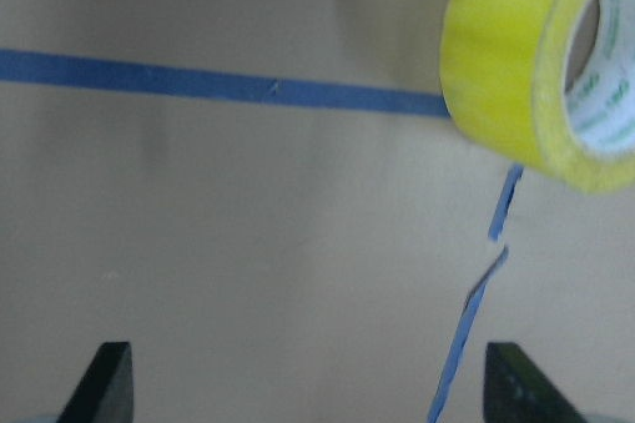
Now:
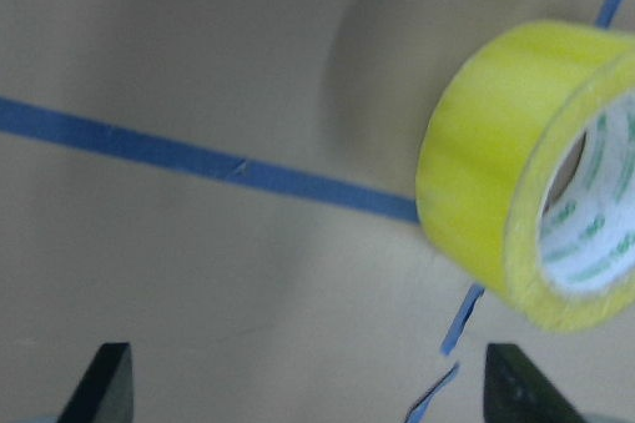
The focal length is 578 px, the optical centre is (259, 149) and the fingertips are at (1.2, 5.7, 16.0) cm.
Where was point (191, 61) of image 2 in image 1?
out of view
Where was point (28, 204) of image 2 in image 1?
[88, 149]
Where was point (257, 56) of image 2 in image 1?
out of view
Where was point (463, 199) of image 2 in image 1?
[487, 82]
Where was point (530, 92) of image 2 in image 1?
out of view
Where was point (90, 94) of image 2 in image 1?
[126, 38]
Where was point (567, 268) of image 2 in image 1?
[597, 134]
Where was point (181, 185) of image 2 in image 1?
[222, 112]
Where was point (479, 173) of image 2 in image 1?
[498, 53]
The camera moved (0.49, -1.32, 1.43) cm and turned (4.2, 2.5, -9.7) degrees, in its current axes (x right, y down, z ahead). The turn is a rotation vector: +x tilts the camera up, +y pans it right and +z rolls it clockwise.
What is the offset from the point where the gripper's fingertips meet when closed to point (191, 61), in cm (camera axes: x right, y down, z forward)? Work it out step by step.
Match in image 1: out of view, so can't triangulate
Depth ~ 18.5 cm
Right of the camera = (x - centre x) * depth / focal length = (191 - 259) * 18.5 / 578 = -2.2 cm
Down from the camera = (y - centre y) * depth / focal length = (61 - 149) * 18.5 / 578 = -2.8 cm
Offset = (right, down, depth) - fingertips = (-2.2, -2.8, 18.5) - (1.2, 5.7, 16.0) = (-3.4, -8.5, 2.5) cm
Would closing now pinch that exact spot? no
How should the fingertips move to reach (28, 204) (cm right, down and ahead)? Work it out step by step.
Match in image 1: (88, 149)
Lens distortion: small
Corrected for the turn = (88, 149) rotated by (-4.2, -2.5, 9.7) degrees = (59, 160)
Shift in y = 160 - 204 = -44 px
Pixels from centre = 160 - 149 = 11 px
Depth = (focal length * move down - pixels from centre * move ahead) / shift = (578 * (-1.32) - 11 * 1.43) / (-44) = (-762.96 - 15.73) / (-44) = -778.69 / (-44) = 17.7 cm
Right of the camera = (x - centre x) * depth / focal length = (28 - 259) * 17.7 / 578 = -7.1 cm
Down from the camera = (y - centre y) * depth / focal length = (204 - 149) * 17.7 / 578 = 1.7 cm
Offset = (right, down, depth) - fingertips = (-7.1, 1.7, 17.7) - (1.2, 5.7, 16.0) = (-8.3, -4.0, 1.7) cm
Would closing now pinch that exact spot? no
